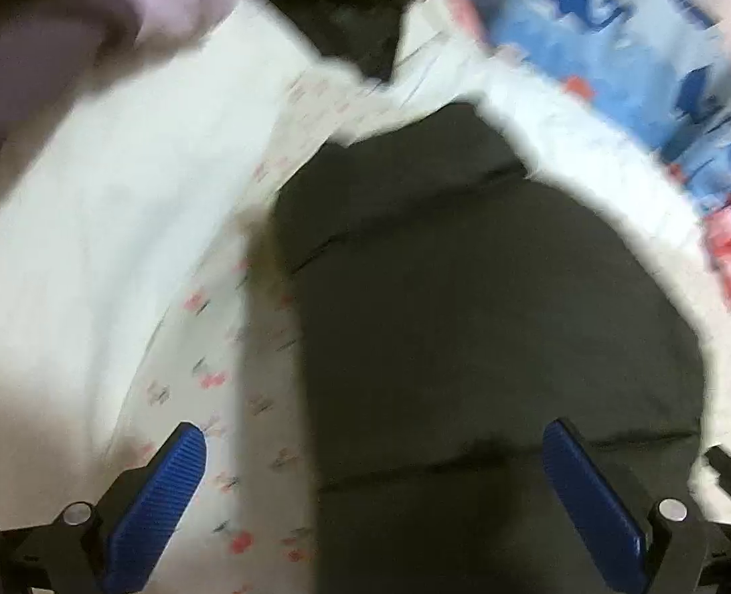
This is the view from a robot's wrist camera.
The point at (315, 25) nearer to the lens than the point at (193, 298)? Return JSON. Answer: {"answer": false}
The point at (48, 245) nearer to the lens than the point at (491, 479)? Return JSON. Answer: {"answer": false}
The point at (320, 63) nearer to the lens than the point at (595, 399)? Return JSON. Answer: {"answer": false}
